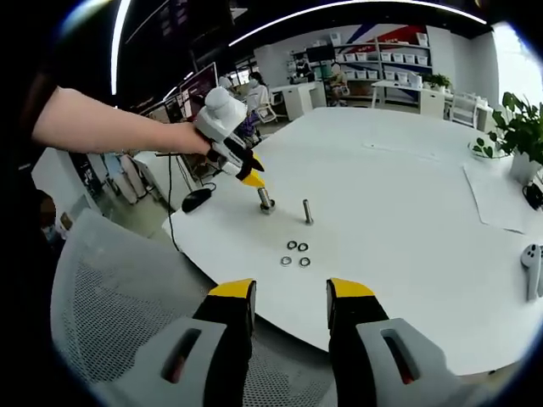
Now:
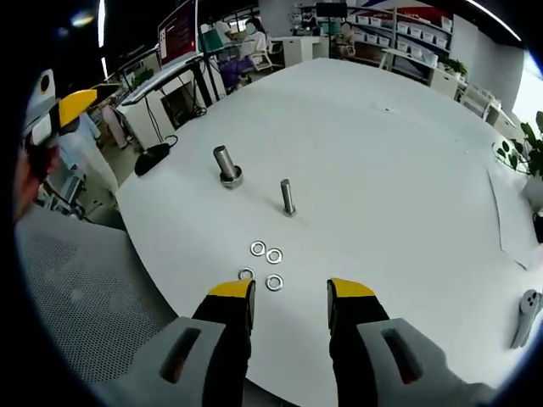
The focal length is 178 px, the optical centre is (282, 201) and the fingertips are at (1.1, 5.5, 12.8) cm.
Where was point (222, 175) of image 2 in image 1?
[262, 206]
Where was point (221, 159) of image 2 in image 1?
[262, 195]
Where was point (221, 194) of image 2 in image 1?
[259, 219]
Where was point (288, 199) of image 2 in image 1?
[308, 213]
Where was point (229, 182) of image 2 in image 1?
[267, 210]
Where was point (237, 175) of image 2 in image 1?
[271, 205]
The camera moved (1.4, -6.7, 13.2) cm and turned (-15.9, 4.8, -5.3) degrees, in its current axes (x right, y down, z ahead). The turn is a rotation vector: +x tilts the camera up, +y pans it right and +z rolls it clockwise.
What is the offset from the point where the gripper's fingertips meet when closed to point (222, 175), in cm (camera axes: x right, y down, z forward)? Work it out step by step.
In image 1: (262, 206)
Lens distortion: too large to triangulate
Depth by eye ≈ 25.6 cm
Right of the camera ≈ -9.0 cm
Down from the camera ≈ -3.9 cm
From the fingertips = (right, down, depth) - fingertips = (-9.0, -3.9, 25.6) - (1.1, 5.5, 12.8) = (-10.1, -9.4, 12.8) cm
Between the fingers? no
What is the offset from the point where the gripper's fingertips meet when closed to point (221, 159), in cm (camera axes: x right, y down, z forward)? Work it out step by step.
In image 1: (262, 195)
Lens distortion: too large to triangulate
Depth by eye ≈ 22.6 cm
Right of the camera ≈ -8.3 cm
Down from the camera ≈ -5.6 cm
From the fingertips = (right, down, depth) - fingertips = (-8.3, -5.6, 22.6) - (1.1, 5.5, 12.8) = (-9.4, -11.1, 9.8) cm
Between the fingers? no
